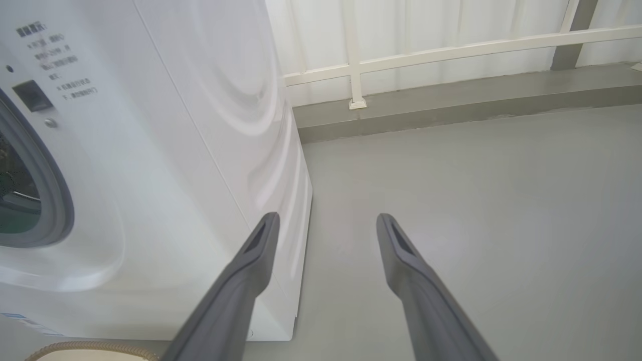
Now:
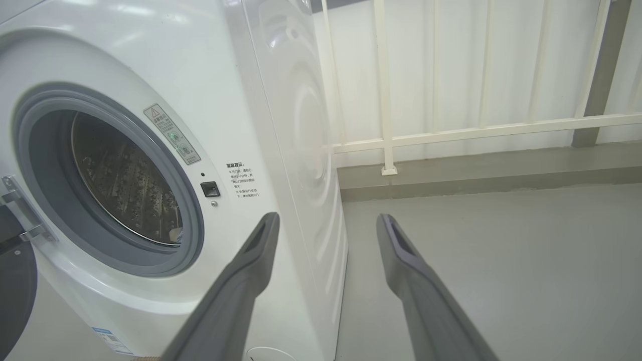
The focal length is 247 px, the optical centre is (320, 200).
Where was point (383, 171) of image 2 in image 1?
[350, 105]
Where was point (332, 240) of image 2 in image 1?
[284, 182]
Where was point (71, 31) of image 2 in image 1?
out of view
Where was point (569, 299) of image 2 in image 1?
[552, 229]
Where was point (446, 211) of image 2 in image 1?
[419, 145]
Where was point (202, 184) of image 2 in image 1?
[17, 89]
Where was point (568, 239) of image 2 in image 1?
[548, 166]
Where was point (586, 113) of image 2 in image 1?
[572, 27]
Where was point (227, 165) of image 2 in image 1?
[20, 33]
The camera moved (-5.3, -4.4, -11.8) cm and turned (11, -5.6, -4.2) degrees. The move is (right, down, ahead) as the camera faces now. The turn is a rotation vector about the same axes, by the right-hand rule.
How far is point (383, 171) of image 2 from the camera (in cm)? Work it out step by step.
Same point in image 1: (350, 105)
Lens distortion: small
Without the rotation = (350, 105) rotated by (-11, 5.6, 4.2) degrees = (378, 158)
Parallax in y = 158 − 171 = -13 px
Pixels from centre = 158 − 200 = -42 px
Depth = (focal length × move down − pixels from centre × move ahead) ÷ parallax = (247 × (-4.4) − (-42) × (-11.8)) ÷ (-13) = (-1086.8 − 495.6) ÷ (-13) = -1582.4 ÷ (-13) = 121.7 cm
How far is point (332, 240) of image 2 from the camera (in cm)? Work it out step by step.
Same point in image 1: (284, 182)
Lens distortion: small
Without the rotation = (284, 182) rotated by (-11, 5.6, 4.2) degrees = (308, 228)
Parallax in x = 308 − 332 = -24 px
Pixels from centre = 308 − 320 = -12 px
Depth = (focal length × move right − pixels from centre × move ahead) ÷ parallax = (247 × (-5.3) − (-12) × (-11.8)) ÷ (-24) = (-1309.1 − 141.6) ÷ (-24) = -1450.7 ÷ (-24) = 60.4 cm
